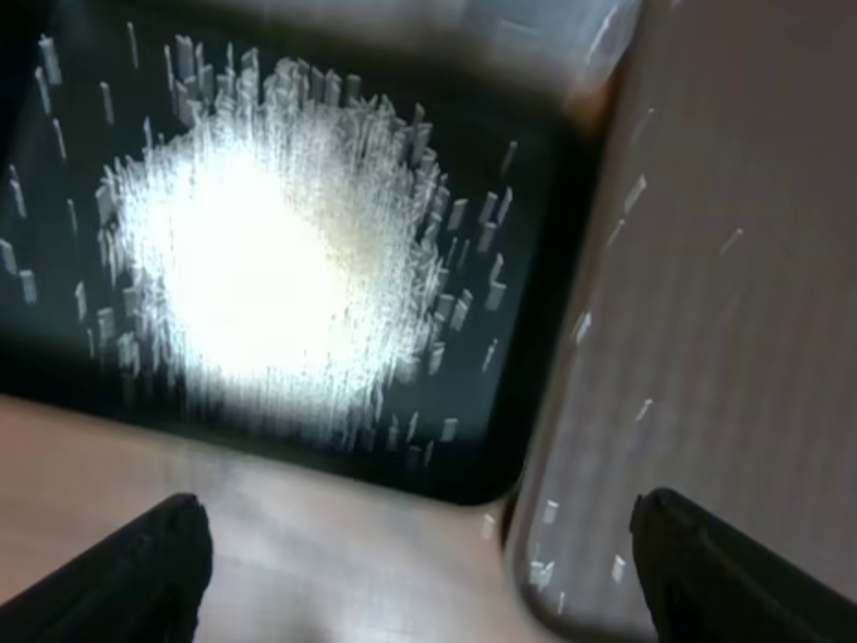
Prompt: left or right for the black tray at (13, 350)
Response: left

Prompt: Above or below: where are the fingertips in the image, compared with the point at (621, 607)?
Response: above

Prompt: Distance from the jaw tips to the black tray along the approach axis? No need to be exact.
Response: 164 millimeters

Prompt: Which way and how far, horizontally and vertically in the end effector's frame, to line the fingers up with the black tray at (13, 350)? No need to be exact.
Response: 184 millimeters to the left, 63 millimeters down

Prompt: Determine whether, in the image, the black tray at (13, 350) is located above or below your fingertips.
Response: above

